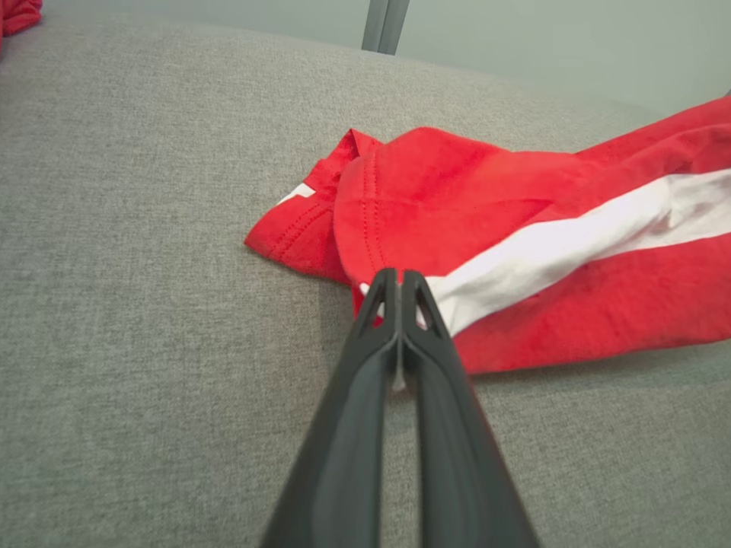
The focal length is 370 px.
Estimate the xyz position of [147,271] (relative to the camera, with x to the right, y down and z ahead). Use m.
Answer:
(-0.087, -0.001, 0.151)

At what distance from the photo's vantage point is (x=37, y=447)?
0.114 meters

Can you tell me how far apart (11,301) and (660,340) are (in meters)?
0.255

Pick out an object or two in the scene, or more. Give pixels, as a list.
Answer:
- garment (586, 259)

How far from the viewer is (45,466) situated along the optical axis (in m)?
0.112

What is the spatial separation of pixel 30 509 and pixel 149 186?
0.421 ft

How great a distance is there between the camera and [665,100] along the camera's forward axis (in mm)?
810

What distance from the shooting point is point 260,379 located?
0.139 metres

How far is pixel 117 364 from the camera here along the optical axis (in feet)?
0.430

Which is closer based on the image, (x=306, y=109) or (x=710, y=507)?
(x=710, y=507)

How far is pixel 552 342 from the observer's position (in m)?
0.157

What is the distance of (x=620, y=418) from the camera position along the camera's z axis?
16.8 cm

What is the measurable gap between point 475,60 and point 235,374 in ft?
2.372

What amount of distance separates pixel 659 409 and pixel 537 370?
0.236 feet

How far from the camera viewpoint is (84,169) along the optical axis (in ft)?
0.564

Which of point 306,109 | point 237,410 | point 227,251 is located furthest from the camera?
point 306,109

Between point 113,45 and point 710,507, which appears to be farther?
point 113,45

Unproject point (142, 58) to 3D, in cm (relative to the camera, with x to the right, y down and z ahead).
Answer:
(-14.4, -13.9, 23.7)
